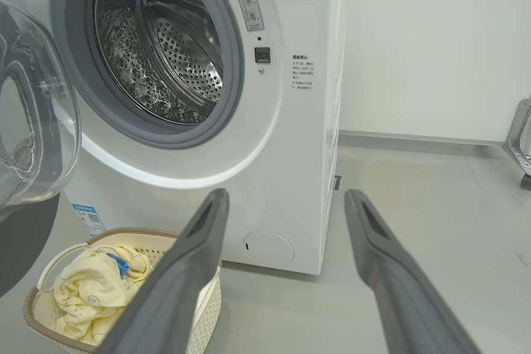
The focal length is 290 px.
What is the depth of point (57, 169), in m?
0.368
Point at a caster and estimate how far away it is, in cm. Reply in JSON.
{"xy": [530, 181], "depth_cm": 87.3}
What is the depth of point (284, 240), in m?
0.588
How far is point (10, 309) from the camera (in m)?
0.624
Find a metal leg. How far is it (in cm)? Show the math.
Position in the image: (512, 146)
Opposite edges: (516, 109), (525, 188)
Apparent size = sqrt((525 - 516)**2 + (188 - 109)**2) = 80 px
Real size ~ 25.7 cm
Distance = focal length * real size / apparent size = 290 * 25.7 / 80 = 93.2 cm
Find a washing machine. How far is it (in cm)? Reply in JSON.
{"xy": [198, 36], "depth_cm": 77.7}
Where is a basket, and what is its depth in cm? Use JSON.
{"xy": [150, 241], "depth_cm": 59.7}
